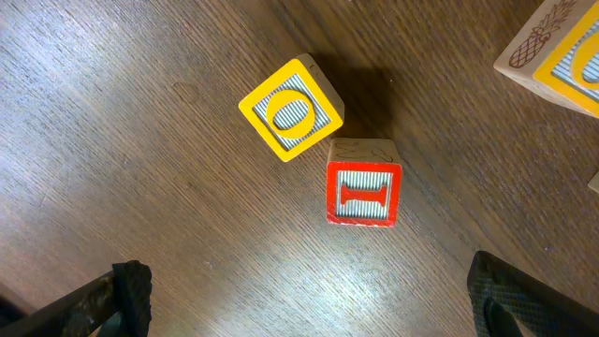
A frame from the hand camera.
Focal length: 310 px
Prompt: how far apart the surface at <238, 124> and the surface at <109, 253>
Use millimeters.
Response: 141mm

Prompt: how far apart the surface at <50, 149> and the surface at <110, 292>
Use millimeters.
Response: 155mm

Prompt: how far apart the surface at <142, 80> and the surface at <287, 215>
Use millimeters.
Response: 104mm

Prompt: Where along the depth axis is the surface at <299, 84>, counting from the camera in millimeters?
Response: 112mm

